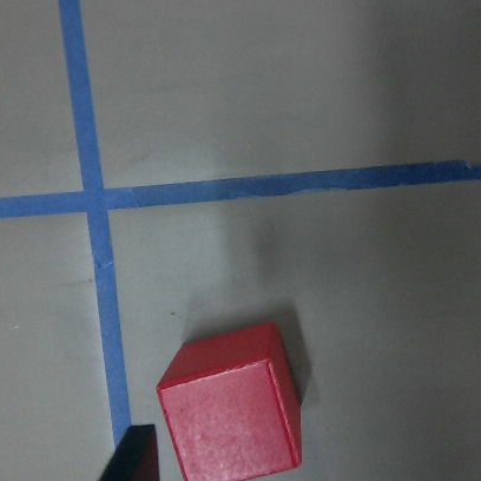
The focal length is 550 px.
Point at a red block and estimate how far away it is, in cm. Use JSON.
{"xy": [225, 391], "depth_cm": 22.0}
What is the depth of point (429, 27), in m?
0.244
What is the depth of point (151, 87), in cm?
25.1
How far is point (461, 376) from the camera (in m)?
0.265
